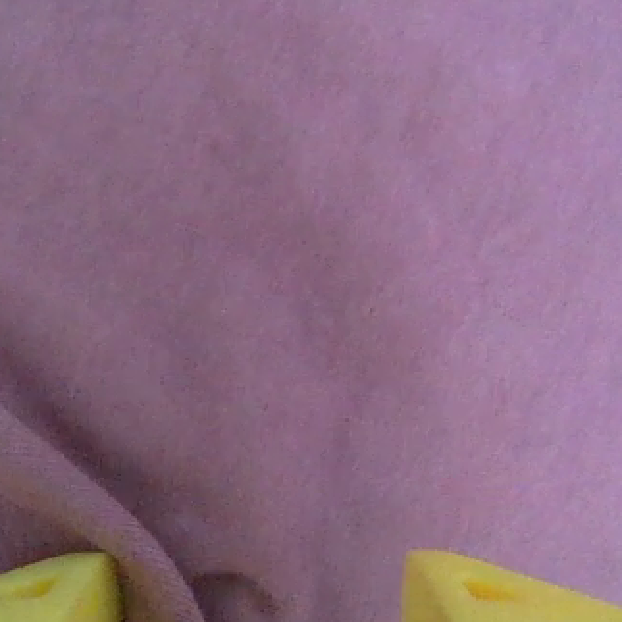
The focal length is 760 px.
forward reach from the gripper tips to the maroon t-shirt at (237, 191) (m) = 0.026
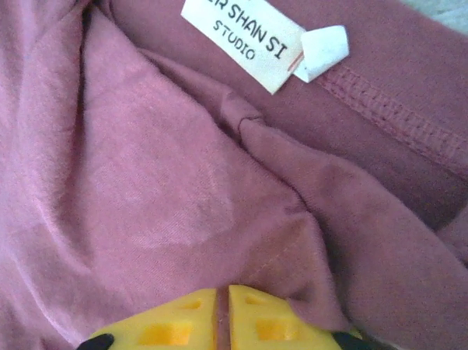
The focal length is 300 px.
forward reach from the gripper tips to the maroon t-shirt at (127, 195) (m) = 0.025
